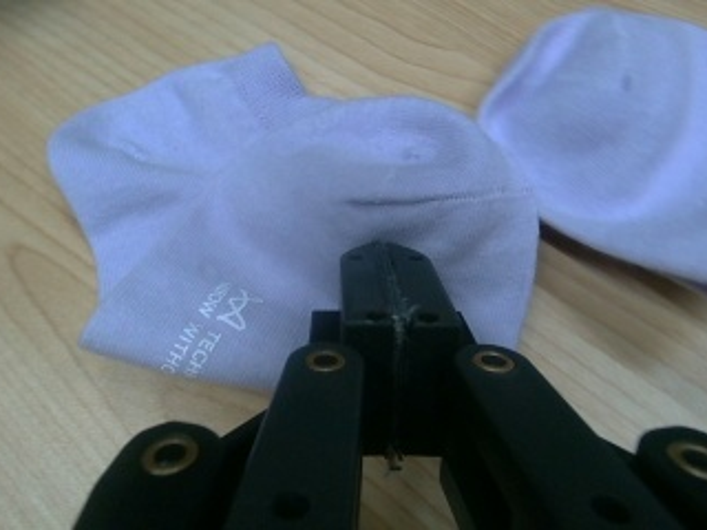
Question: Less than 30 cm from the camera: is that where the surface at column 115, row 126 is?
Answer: Yes

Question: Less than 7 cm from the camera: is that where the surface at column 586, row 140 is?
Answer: No

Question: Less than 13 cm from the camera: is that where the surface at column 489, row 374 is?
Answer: Yes

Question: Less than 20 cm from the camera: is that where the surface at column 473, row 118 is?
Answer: Yes

